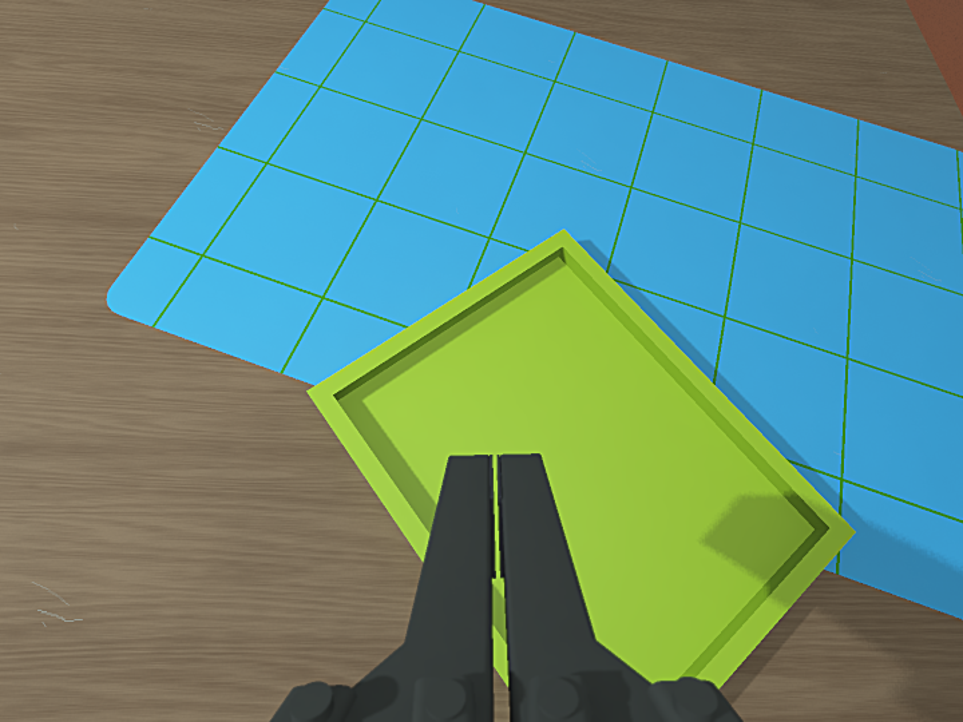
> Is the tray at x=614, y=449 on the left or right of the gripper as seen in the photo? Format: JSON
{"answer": "right"}
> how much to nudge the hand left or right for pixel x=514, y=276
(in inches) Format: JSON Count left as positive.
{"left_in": -0.4}
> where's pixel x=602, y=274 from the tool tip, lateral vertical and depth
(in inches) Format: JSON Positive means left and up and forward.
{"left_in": -2.0, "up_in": 1.5, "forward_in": 4.7}
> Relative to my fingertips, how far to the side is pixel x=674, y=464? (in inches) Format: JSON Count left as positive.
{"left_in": -2.9}
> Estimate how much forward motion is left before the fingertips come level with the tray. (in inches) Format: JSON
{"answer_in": 3.0}
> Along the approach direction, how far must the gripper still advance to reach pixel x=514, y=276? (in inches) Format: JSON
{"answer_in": 4.5}
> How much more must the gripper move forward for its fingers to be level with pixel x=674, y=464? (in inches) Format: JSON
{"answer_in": 2.9}
